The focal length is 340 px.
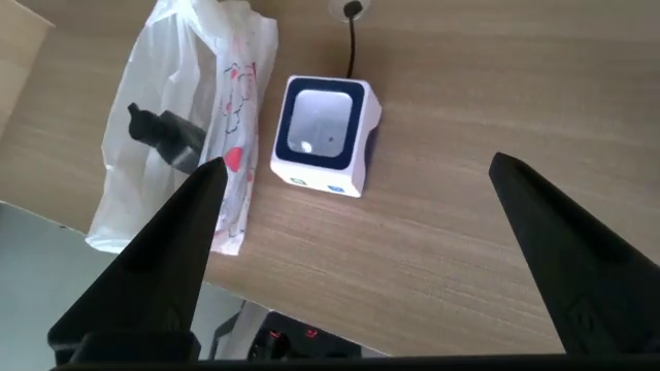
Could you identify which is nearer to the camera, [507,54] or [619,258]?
[619,258]

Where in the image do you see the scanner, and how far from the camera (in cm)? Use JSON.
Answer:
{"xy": [321, 134], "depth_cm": 34.0}

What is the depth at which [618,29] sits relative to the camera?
1.139 ft

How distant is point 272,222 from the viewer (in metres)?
0.396

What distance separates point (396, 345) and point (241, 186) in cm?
23.6

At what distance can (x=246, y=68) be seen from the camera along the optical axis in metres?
0.395

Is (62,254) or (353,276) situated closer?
(353,276)

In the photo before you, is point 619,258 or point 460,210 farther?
point 460,210

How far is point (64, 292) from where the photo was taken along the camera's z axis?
4.467 feet

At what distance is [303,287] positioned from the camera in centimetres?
36.5

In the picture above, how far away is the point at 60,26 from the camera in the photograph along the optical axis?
61.7cm

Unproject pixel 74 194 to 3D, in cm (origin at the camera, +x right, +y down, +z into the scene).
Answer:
(-37.8, 1.7, 49.6)

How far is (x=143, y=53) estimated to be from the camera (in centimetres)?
45.6

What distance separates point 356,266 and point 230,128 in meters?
0.199

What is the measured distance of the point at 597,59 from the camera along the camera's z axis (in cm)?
34.4

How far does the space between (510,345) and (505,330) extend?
0.043 feet

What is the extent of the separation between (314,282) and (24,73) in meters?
0.663

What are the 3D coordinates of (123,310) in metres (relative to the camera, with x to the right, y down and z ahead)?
(-0.041, 0.026, 0.067)
